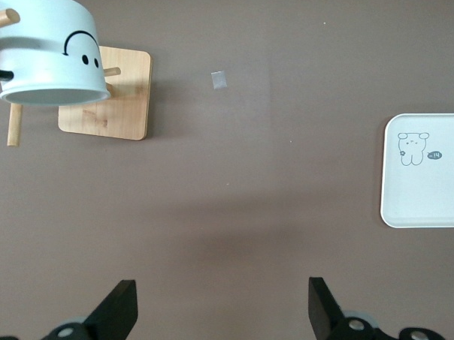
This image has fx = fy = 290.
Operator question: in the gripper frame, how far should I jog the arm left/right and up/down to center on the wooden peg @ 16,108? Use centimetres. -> left 23.3 and up 12.0
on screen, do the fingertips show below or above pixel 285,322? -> above
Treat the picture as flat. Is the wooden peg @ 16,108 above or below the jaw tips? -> above
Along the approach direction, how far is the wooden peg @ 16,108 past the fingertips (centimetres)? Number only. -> 15.5
